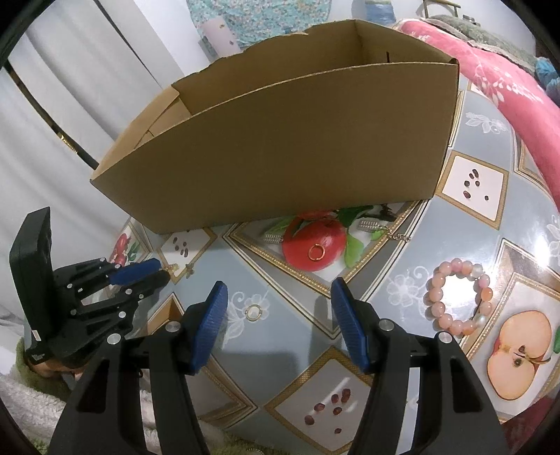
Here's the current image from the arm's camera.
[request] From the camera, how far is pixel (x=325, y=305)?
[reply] Estimated at 135 millimetres.
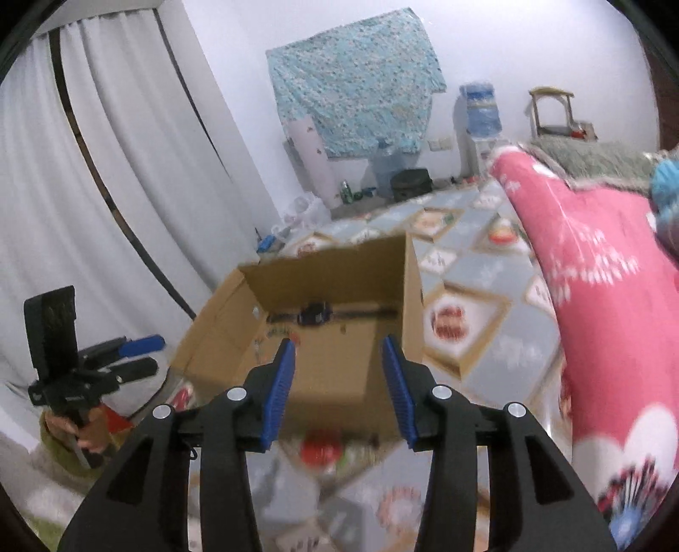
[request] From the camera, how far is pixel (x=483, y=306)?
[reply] Estimated at 308 millimetres.
